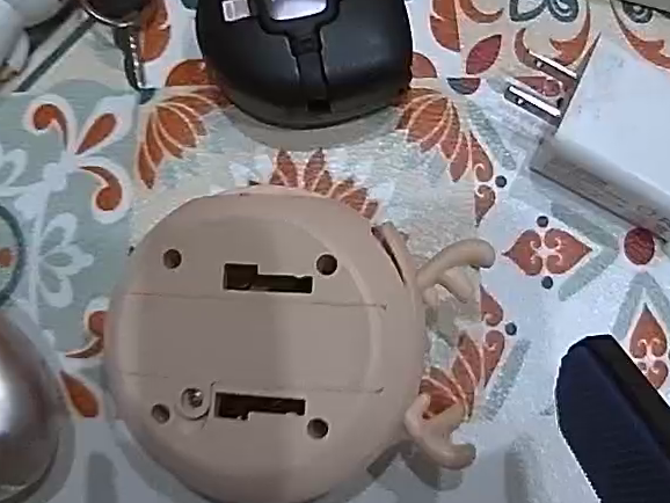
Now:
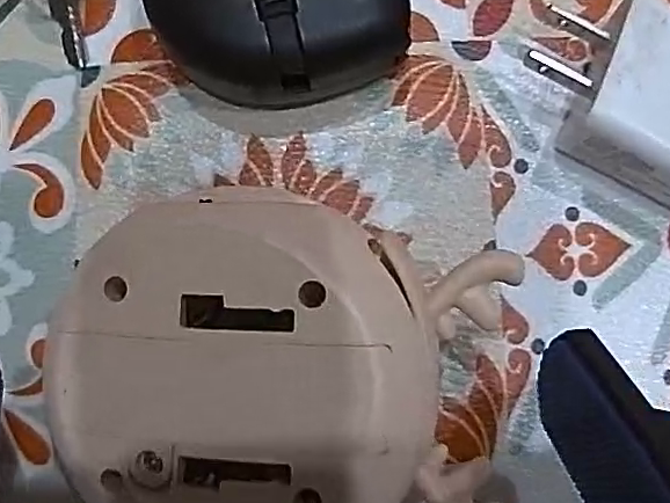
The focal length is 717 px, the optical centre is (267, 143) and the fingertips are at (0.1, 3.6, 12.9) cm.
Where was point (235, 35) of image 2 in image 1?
[271, 66]
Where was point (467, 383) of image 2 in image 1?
[451, 356]
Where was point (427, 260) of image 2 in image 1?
[421, 254]
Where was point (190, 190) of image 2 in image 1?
[228, 190]
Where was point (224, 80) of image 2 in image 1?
[261, 103]
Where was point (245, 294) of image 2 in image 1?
[275, 264]
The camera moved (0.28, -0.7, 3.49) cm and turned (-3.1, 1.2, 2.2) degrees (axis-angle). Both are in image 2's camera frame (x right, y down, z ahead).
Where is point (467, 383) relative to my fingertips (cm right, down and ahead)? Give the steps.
In image 1: (451, 356)
Lens distortion: noticeable, but triangulation still works here
Without the rotation = (451, 356) rotated by (3.1, -1.2, -2.2) degrees = (440, 307)
Shift in y = 307 - 383 = -76 px
Pixels from centre = 307 - 143 = 164 px
Depth = (focal length * move down - pixels from centre * move ahead) / shift = (717 * (-0.7) - 164 * 3.49) / (-76) = (-501.9 - 572.36) / (-76) = -1074.26 / (-76) = 14.1 cm
Right of the camera ~ 4.2 cm
Down from the camera ~ 5.0 cm
From the fingertips = (right, down, depth) - fingertips = (4.2, 5.0, 14.1) - (0.1, 3.6, 12.9) = (4.1, 1.4, 1.2) cm
Between the fingers? maybe
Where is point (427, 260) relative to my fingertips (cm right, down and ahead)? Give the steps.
In image 1: (421, 254)
Lens distortion: small
Without the rotation = (421, 254) rotated by (3.1, -1.2, -2.2) degrees = (408, 209)
Shift in y = 209 - 260 = -51 px
Pixels from centre = 209 - 143 = 66 px
Depth = (focal length * move down - pixels from centre * move ahead) / shift = (717 * (-0.7) - 66 * 3.49) / (-51) = (-501.9 - 230.34) / (-51) = -732.24 / (-51) = 14.4 cm
Right of the camera = (x - centre x) * depth / focal length = (427 - 267) * 14.4 / 717 = 3.2 cm
Down from the camera = (y - centre y) * depth / focal length = (260 - 143) * 14.4 / 717 = 2.3 cm
From the fingertips = (right, down, depth) - fingertips = (3.2, 2.3, 14.4) - (0.1, 3.6, 12.9) = (3.1, -1.3, 1.5) cm
Between the fingers? no
